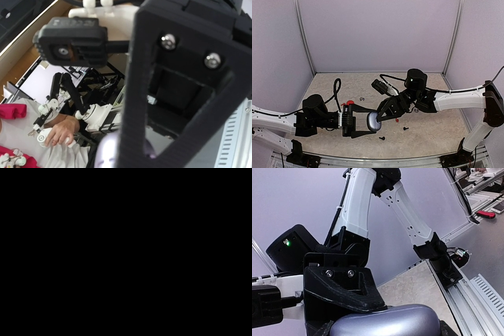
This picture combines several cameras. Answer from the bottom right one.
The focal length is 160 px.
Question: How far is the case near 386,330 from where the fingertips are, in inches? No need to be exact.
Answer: 1 inch away.

